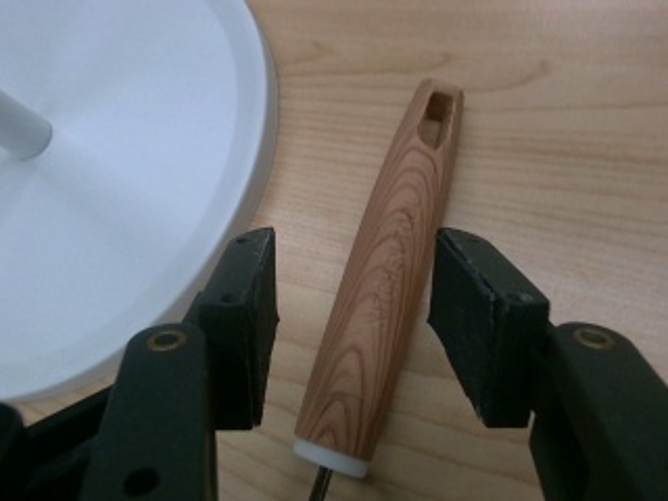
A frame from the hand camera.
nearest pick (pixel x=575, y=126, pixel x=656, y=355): Pixel x=656, y=355
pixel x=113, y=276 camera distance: 0.16 m
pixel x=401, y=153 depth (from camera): 0.14 m
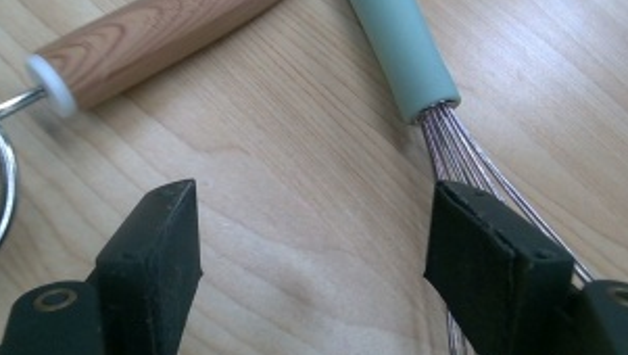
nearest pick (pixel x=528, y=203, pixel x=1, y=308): Pixel x=1, y=308
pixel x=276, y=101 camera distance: 0.18 m
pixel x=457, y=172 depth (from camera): 0.17 m
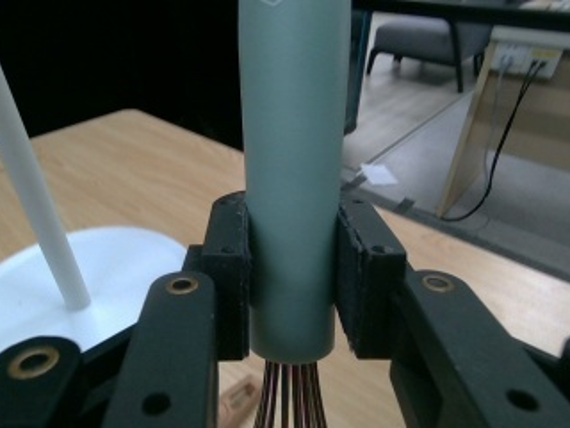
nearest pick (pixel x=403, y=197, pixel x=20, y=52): Pixel x=20, y=52
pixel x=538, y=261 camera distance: 1.43 m
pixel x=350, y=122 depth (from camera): 2.17 m
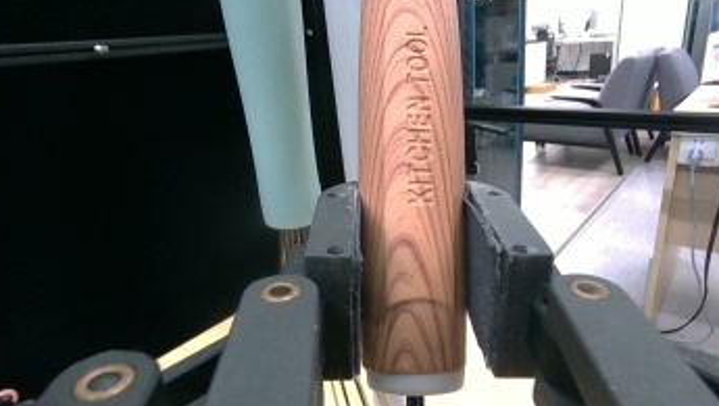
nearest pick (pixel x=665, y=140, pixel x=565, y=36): Pixel x=665, y=140
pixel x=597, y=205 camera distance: 2.51 m
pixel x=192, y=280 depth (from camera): 1.33 m
